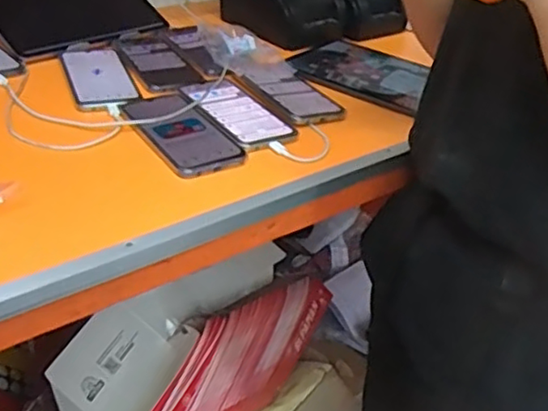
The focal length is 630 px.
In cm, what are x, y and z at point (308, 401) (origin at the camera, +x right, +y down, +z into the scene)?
(5.8, 33.2, 106.1)

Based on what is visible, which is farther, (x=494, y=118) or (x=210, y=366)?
(x=210, y=366)

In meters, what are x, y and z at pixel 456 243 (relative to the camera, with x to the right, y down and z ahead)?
(0.170, 0.036, 0.597)

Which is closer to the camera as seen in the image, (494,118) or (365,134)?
(494,118)

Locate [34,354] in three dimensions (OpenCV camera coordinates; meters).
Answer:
(-0.497, 0.310, 1.274)

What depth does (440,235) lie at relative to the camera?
616mm

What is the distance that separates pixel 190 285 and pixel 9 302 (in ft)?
2.168

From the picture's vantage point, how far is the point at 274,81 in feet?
2.743

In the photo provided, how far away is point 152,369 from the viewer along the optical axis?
1060mm

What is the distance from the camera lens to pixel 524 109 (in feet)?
1.614

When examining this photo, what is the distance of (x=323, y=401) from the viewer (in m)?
1.077

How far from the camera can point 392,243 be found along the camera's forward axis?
0.705m

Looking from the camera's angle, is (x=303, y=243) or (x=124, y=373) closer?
(x=124, y=373)

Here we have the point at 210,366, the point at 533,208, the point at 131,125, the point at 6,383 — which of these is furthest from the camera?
the point at 6,383

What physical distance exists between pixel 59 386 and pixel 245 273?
1.303 ft

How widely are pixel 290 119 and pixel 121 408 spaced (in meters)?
0.571

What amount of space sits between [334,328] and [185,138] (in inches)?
30.50

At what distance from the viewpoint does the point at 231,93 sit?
0.793m

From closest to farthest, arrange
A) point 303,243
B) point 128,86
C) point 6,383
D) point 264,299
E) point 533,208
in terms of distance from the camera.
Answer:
1. point 533,208
2. point 128,86
3. point 264,299
4. point 6,383
5. point 303,243

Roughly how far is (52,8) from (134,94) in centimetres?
26.5

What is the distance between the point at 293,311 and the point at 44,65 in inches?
22.09

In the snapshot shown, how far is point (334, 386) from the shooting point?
110.7 cm

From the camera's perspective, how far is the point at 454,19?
58.3cm
